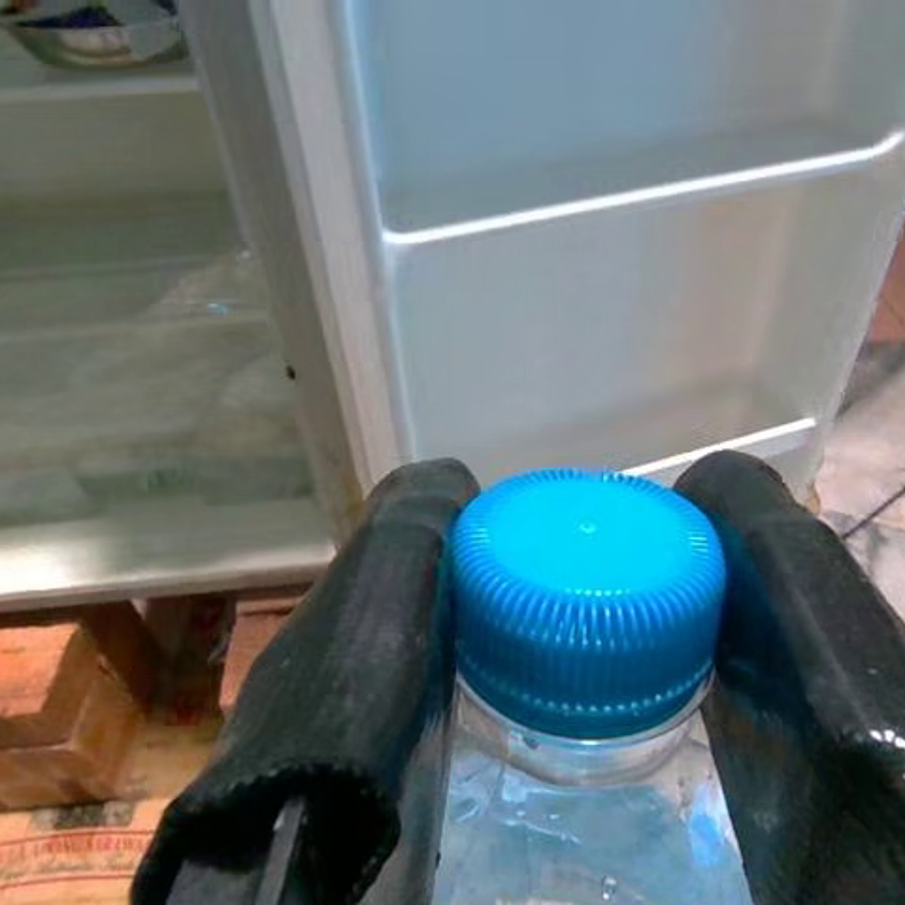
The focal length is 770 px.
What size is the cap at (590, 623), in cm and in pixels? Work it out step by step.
Physical size ≈ 3.0 cm
Endpoints: (590, 472), (590, 747)
Size in the image = 747 - 472 = 275 px
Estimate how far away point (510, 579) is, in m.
0.072
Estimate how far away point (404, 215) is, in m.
0.379
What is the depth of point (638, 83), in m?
0.431
